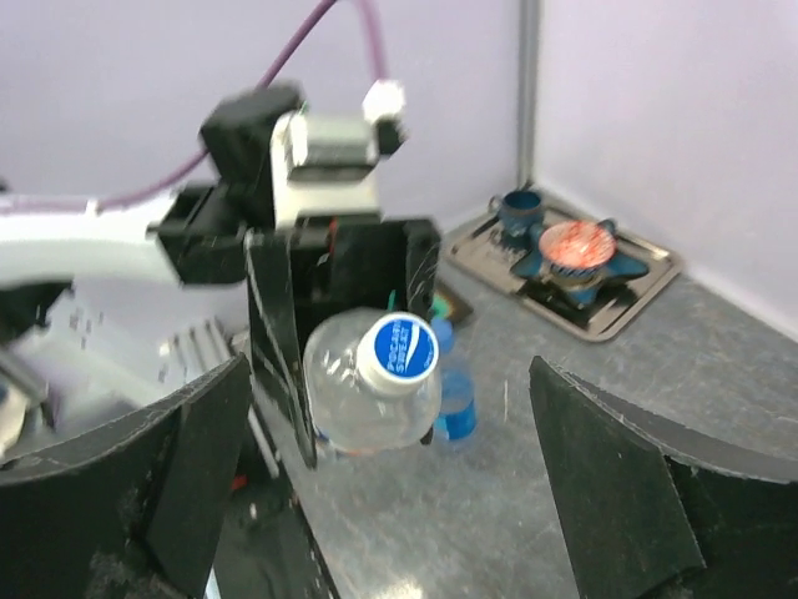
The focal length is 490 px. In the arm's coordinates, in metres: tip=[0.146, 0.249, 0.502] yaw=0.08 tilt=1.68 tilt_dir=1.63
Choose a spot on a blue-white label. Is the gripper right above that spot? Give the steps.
Blue-white label: pixel (403, 343)
Spot straight below the gripper: below the picture
Offset right in the picture ≈ 0.001 m
Offset up in the picture ≈ 0.034 m
Picture right, in the arm's axes = (cos(yaw), sin(yaw)) = (cos(0.08), sin(0.08)) = (0.997, 0.080)
Picture up, in the arm's axes = (-sin(yaw), cos(yaw)) = (-0.080, 0.997)
Move = offset right × picture right + offset up × picture up = 0.001 × (0.997, 0.080) + 0.034 × (-0.080, 0.997) = (-0.002, 0.034) m
New position = tip + move = (0.146, 0.249) + (-0.002, 0.034) = (0.144, 0.283) m
Length of the move = √((-0.002)² + 0.034²) = 0.034 m
Lined up (within 0.02 m)? 0.034 ≥ 0.02, so no
